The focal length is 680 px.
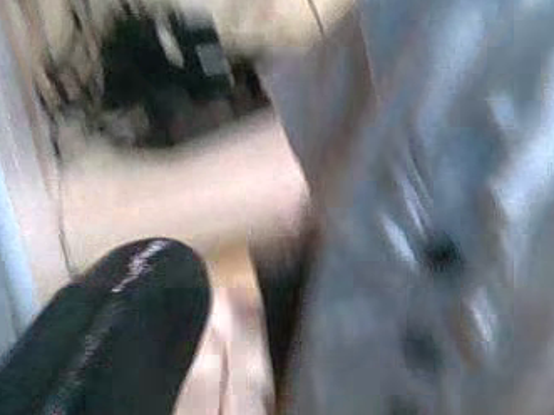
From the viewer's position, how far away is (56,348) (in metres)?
0.071

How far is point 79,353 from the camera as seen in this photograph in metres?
0.070

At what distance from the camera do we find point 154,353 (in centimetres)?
8.6

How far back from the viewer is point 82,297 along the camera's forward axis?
0.080 metres

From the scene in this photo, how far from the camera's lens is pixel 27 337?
0.247ft

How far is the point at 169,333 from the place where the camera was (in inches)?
3.66

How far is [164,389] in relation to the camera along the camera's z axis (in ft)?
0.298
